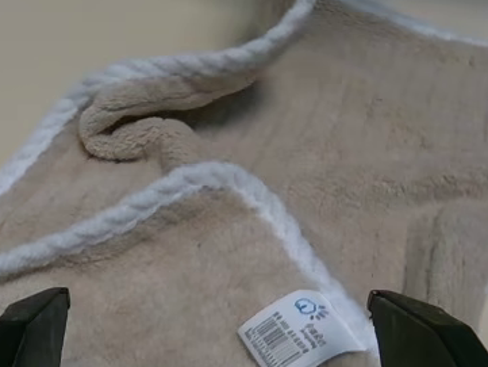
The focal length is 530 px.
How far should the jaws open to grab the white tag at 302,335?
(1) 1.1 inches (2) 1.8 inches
1
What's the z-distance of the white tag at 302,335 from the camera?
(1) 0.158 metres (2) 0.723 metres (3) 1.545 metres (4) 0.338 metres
1
